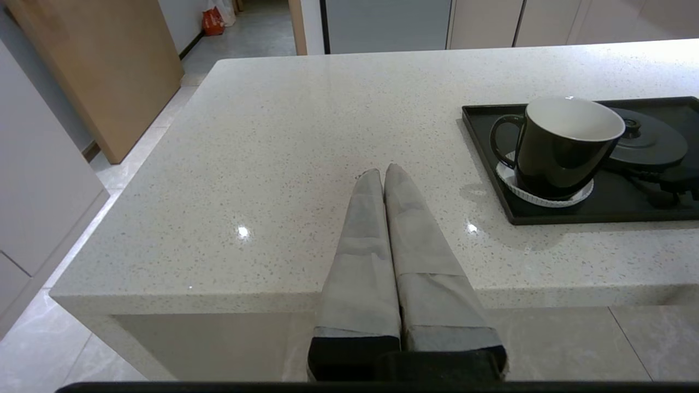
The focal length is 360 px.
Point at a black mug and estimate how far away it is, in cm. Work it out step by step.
Position in the image: (571, 129)
Endpoints: (517, 185), (581, 99)
Apparent size = √((581 − 517)² + (185 − 99)²) = 107 px
Actual size ≈ 11.4 cm
Distance from the camera = focal length × actual size ÷ apparent size = 360 × 11.4 ÷ 107 = 38.4 cm
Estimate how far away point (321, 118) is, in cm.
58.2
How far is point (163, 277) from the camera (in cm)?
36.6
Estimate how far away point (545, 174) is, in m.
0.37
